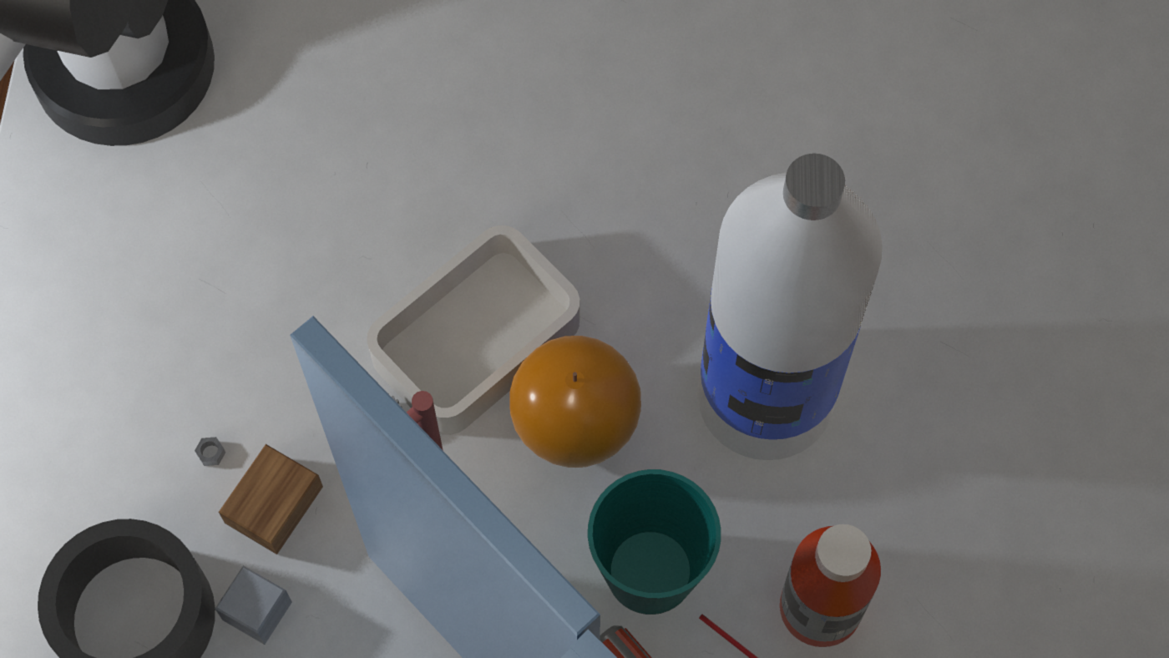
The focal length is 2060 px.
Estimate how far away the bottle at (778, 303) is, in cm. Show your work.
True span ≈ 8.6 cm
Edge pixels: (712, 282), (859, 329)
Span in the image = √((859 - 712)² + (329 - 282)²) = 154 px
Distance from the camera = focal length · true span / span in the image = 2060 · 8.6 / 154 = 115.0 cm
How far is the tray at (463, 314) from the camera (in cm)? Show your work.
True span ≈ 8.5 cm
Edge pixels: (430, 276), (514, 374)
Span in the image = √((514 - 430)² + (374 - 276)²) = 129 px
Distance from the camera = focal length · true span / span in the image = 2060 · 8.5 / 129 = 135.7 cm
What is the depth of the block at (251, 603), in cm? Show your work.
True span ≈ 3.6 cm
Edge pixels: (228, 588), (279, 621)
Span in the image = √((279 - 228)² + (621 - 588)²) = 61 px
Distance from the camera = focal length · true span / span in the image = 2060 · 3.6 / 61 = 121.6 cm
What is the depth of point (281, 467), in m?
1.279
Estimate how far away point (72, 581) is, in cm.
125.1
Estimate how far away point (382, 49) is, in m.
1.421
